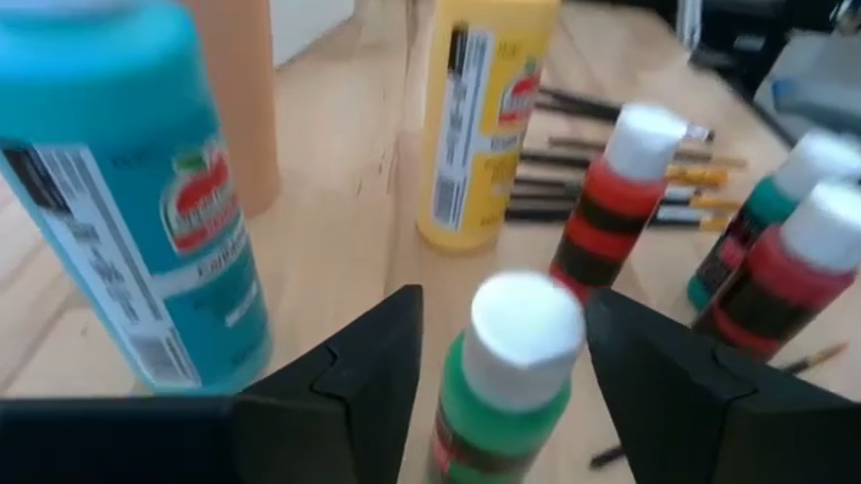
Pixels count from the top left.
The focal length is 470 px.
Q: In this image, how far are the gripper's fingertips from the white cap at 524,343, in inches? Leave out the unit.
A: 0.4
